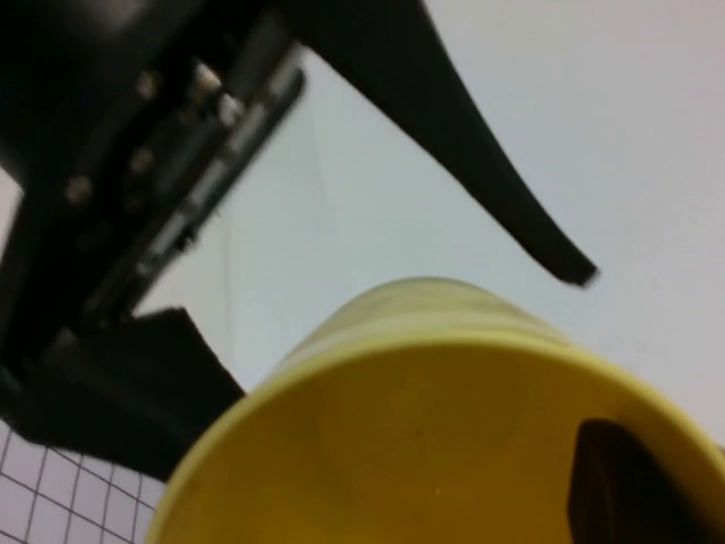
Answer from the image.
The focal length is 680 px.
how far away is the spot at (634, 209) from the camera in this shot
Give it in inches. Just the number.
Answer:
24.2
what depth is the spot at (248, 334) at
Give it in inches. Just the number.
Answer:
31.6
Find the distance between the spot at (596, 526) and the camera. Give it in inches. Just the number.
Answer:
3.9
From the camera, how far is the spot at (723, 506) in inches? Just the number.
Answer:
3.5
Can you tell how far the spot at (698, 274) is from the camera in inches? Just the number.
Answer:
22.8
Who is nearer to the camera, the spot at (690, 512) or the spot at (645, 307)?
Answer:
spot at (690, 512)
